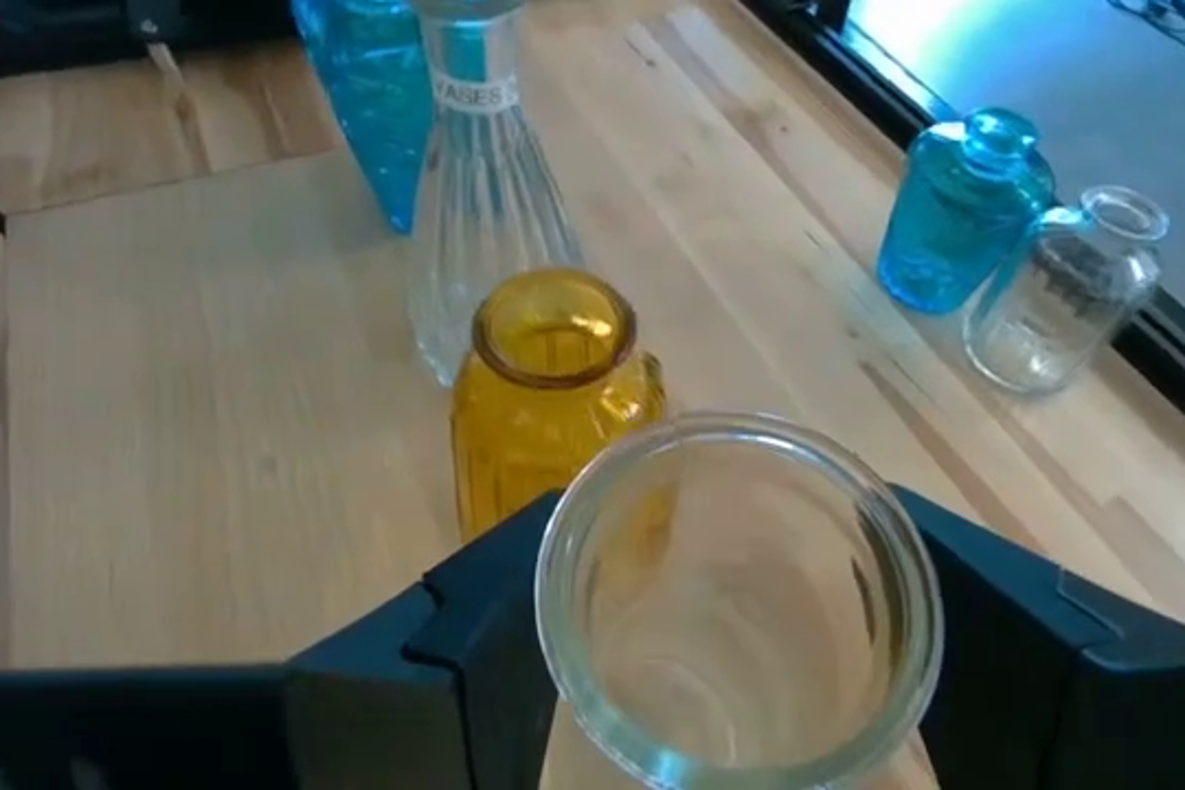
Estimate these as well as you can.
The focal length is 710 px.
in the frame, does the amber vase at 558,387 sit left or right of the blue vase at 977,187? left
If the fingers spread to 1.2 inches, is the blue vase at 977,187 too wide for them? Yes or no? yes
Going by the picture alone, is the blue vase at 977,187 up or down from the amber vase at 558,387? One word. up
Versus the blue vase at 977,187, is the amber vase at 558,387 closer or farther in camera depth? closer
